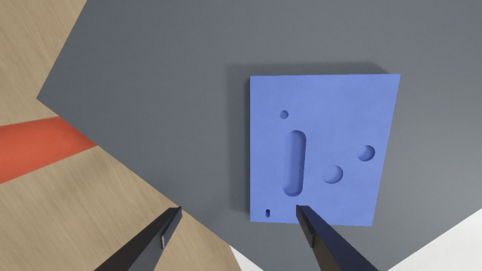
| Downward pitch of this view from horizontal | 74° |
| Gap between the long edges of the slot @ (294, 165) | 2.4 centimeters |
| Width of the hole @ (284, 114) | 1.0 centimeters |
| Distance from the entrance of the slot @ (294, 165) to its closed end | 0.8 centimeters |
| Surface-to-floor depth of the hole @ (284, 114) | 0.4 centimeters |
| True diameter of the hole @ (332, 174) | 2.5 centimeters |
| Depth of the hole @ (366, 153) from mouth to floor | 0.5 centimeters |
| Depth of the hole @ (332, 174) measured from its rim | 0.3 centimeters |
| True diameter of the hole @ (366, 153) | 2.0 centimeters |
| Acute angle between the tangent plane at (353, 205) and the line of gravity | 90° |
